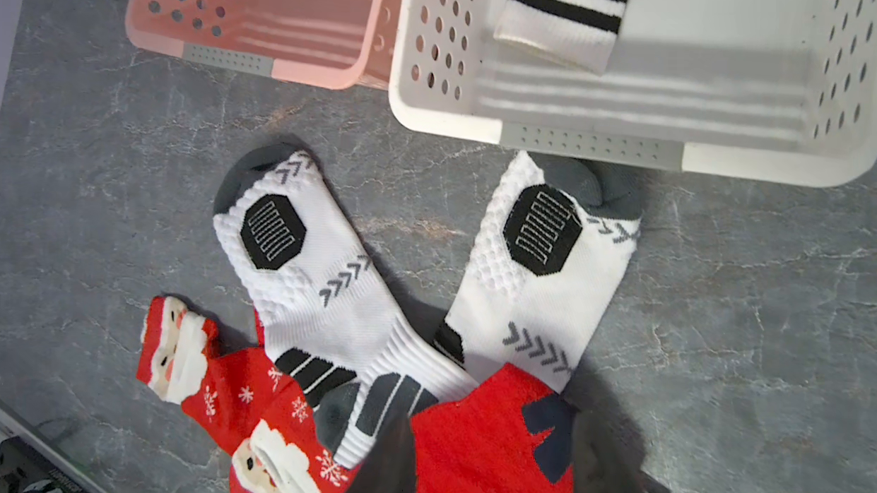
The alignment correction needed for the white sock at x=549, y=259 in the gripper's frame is 3.4 cm right and 8.0 cm down.
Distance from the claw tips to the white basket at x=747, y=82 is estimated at 23.3 cm.
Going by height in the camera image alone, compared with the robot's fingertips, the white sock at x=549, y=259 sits higher.
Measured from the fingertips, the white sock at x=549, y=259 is 19.1 cm away.
